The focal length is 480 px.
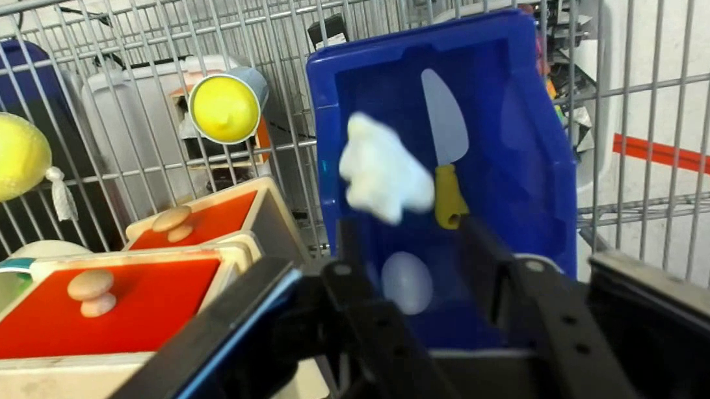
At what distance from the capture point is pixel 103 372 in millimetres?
209

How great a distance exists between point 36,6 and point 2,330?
250mm

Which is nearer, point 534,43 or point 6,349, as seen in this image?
point 6,349

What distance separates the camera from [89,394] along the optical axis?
21.4 centimetres

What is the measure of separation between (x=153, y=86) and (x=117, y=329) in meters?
0.638

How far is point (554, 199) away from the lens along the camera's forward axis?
0.894 ft

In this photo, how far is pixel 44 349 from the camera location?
23.4cm

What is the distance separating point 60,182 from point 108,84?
0.471 metres

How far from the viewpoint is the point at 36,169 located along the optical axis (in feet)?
1.203

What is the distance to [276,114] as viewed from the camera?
92.6cm

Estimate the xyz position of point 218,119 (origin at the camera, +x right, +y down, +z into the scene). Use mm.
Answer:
(-90, -53, 310)

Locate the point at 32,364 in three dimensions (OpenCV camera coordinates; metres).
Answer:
(-0.149, 0.076, 0.213)

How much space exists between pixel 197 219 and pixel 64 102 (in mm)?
550

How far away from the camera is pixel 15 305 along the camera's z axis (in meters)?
0.277

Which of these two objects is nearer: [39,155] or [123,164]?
[39,155]

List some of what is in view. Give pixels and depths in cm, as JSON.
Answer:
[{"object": "toy knife", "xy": [448, 138], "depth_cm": 37.1}]

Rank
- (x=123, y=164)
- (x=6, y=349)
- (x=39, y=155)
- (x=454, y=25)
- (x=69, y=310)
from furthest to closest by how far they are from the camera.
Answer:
1. (x=123, y=164)
2. (x=39, y=155)
3. (x=454, y=25)
4. (x=69, y=310)
5. (x=6, y=349)

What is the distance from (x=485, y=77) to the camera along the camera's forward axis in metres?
0.338
